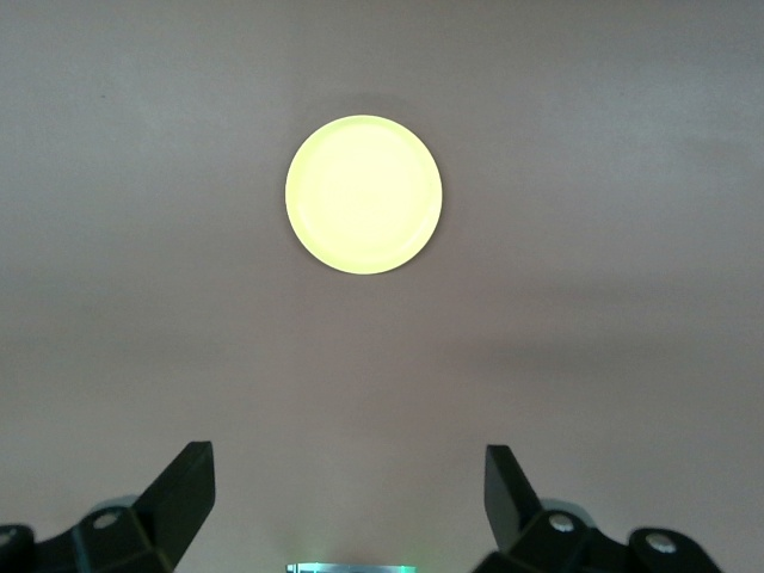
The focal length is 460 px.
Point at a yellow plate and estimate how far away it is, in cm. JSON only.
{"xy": [364, 190], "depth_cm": 55.9}
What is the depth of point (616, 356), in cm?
60.8
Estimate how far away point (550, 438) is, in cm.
63.5
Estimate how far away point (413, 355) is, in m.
0.61
